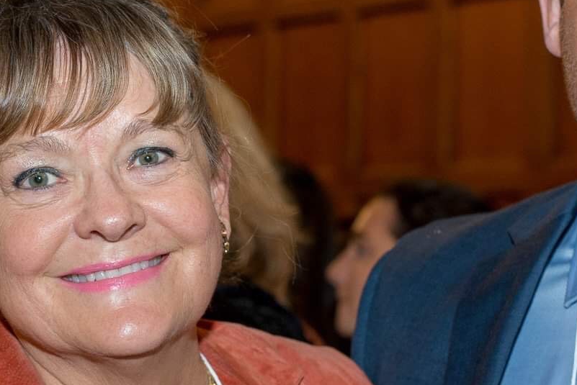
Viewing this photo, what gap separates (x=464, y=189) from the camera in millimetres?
4305

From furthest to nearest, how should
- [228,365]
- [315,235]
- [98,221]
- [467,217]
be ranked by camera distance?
1. [315,235]
2. [467,217]
3. [228,365]
4. [98,221]

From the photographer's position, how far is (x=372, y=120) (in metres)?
5.85

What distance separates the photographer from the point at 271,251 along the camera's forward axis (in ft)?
10.4

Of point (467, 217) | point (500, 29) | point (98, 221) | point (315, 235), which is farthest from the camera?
point (500, 29)

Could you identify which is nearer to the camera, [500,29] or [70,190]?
[70,190]

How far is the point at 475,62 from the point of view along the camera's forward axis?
5.51m

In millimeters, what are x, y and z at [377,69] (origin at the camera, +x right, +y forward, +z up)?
(360, 5838, 500)

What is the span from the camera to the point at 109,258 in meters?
1.83

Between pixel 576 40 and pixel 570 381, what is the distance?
1.61 ft

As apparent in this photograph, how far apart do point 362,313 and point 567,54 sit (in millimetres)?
612

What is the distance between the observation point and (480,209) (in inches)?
168

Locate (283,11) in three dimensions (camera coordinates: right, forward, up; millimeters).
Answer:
(-21, 6155, 775)

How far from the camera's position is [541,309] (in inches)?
85.9

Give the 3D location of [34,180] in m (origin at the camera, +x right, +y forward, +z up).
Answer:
(-0.33, 1.84, 0.02)

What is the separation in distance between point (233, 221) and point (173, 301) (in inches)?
29.2

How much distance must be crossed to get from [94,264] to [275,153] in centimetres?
435

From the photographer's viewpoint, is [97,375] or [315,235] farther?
[315,235]

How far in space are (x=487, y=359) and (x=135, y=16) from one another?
0.73m

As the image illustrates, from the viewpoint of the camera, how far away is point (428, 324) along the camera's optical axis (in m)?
2.30

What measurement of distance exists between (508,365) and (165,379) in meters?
0.53

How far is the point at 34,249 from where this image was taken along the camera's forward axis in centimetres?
183
